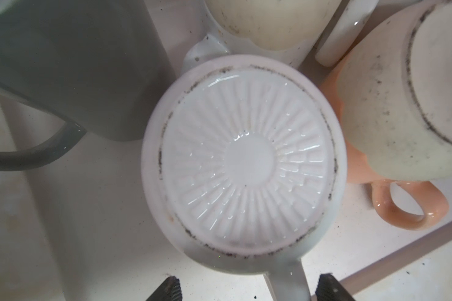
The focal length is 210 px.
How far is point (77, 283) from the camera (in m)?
0.152
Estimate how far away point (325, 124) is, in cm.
8.9
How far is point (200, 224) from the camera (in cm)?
8.0
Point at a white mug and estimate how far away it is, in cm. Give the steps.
Position in the image: (243, 164)
Edge pixels: (219, 270), (267, 58)
Size in the image = sqrt((267 - 219)**2 + (270 - 58)**2) = 217 px
Physical size ~ 8.6 cm
Distance from the camera = focal length * physical size / size in the image = 210 * 8.6 / 217 = 8.3 cm
